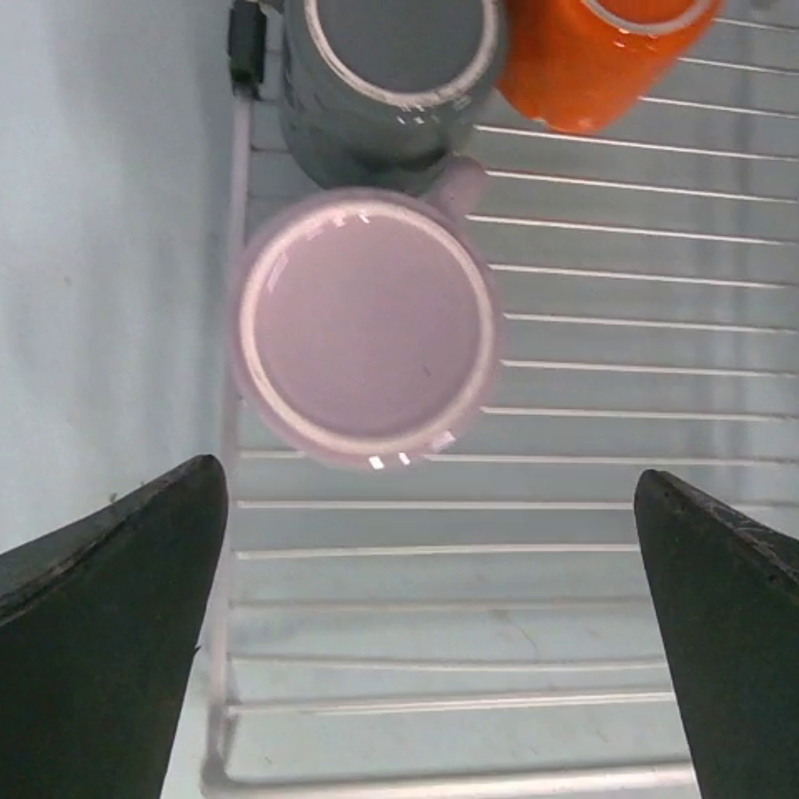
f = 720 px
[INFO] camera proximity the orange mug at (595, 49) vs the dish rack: the orange mug
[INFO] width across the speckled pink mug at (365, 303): 9.7 centimeters
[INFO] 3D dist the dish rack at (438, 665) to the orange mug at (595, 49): 30.9 centimeters
